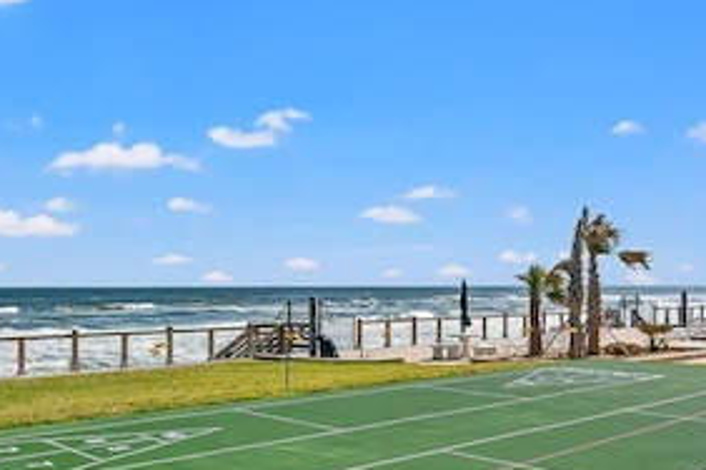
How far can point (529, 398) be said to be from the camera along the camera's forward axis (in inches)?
559

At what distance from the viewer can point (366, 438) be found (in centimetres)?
1012

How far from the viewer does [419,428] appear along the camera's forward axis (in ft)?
35.9

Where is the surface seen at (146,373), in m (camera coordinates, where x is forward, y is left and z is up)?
(17.71, 4.69, -3.18)

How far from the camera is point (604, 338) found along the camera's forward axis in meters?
30.2

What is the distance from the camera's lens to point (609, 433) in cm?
1116

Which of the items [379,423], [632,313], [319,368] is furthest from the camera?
[632,313]

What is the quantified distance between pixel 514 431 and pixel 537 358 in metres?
11.9

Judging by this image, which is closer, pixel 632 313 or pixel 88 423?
pixel 88 423

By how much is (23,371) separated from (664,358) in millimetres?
16246

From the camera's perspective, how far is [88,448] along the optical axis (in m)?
8.87

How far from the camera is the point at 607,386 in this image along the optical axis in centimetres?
1626

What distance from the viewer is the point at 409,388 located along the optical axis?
15.3 m

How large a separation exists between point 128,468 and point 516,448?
4.54 m

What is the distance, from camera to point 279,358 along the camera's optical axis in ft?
73.8

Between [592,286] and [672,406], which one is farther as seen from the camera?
[592,286]

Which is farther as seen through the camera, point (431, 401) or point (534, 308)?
point (534, 308)

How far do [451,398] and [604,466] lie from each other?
16.2 ft

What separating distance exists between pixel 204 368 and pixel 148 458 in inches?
419

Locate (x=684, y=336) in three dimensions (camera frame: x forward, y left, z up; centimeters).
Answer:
(3100, -1127, -369)

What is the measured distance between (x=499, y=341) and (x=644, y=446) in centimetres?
1780

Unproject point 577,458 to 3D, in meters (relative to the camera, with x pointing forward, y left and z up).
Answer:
(9.45, -2.40, -2.51)

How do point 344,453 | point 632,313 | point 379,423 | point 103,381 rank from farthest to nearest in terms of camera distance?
point 632,313
point 103,381
point 379,423
point 344,453
